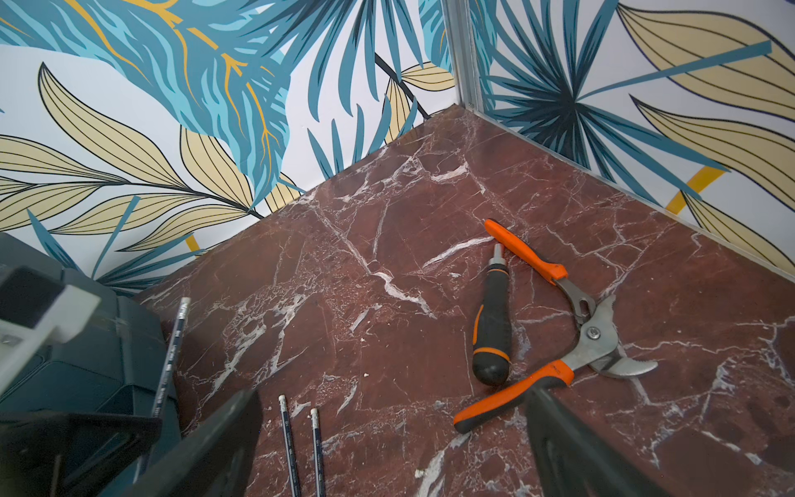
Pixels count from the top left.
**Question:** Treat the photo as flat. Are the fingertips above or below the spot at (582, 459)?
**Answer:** above

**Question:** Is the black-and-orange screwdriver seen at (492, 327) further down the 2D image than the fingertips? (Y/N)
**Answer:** N

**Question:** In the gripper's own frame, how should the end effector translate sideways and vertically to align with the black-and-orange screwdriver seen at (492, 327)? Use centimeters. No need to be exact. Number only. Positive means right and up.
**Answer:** [9, -10]

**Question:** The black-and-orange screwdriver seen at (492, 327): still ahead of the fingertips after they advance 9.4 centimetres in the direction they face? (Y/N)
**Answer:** Y

